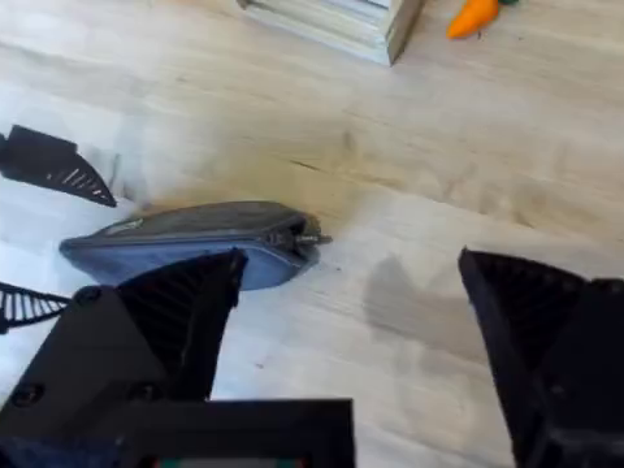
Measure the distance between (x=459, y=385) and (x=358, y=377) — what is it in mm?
98

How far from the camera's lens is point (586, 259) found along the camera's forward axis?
1.424 ft

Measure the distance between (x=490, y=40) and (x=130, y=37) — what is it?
0.414m

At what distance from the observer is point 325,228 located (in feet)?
1.624

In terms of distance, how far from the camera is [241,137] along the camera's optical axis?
52.6cm

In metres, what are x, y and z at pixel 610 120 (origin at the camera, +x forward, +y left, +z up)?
(0.447, -0.294, 0.112)

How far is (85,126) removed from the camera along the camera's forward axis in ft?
1.895

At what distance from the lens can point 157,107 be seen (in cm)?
55.5

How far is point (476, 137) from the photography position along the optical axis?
476 mm

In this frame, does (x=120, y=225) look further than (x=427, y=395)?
Yes

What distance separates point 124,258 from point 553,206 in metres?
0.412

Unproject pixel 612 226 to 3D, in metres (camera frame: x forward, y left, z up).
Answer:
(0.434, -0.287, 0.007)

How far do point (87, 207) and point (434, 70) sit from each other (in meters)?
0.419

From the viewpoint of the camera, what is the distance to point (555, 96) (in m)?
0.462

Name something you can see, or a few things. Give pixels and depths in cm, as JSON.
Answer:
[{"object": "bag", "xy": [186, 241], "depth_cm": 41.9}]

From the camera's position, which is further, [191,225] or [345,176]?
[345,176]

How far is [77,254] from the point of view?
0.467m

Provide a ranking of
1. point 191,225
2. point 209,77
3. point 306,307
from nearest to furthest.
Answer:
point 191,225
point 306,307
point 209,77
